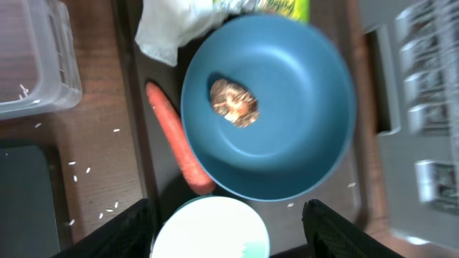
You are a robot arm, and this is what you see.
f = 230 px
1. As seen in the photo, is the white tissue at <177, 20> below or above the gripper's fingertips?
Above.
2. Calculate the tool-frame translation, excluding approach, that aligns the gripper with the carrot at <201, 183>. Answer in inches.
1.2 in left and 3.6 in down.
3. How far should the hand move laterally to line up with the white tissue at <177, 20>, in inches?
2.3 in left.
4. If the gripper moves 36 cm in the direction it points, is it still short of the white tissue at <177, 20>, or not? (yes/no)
No.
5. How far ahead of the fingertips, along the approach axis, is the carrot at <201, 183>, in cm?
About 12.9 cm.
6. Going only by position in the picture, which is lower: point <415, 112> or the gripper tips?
The gripper tips.
